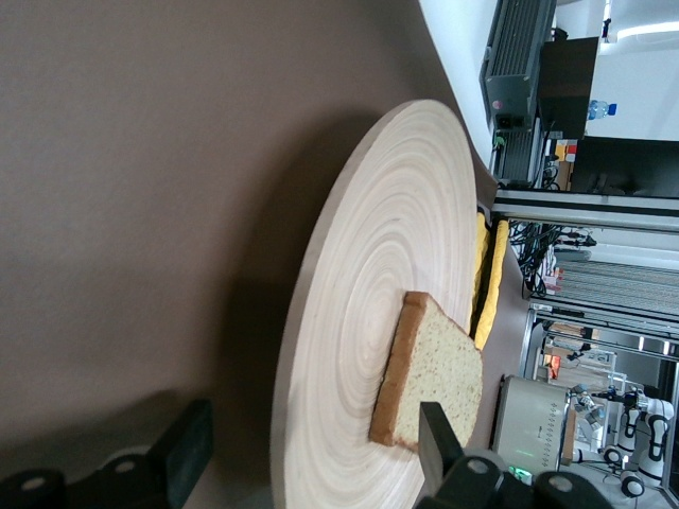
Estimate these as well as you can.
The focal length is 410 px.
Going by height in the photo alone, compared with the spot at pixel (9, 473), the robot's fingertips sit higher.
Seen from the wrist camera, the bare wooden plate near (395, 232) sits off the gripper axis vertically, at 7.0 cm up.
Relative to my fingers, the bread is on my right.
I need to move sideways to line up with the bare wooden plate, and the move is 4.5 cm right.
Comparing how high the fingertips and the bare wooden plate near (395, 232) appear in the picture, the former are lower.
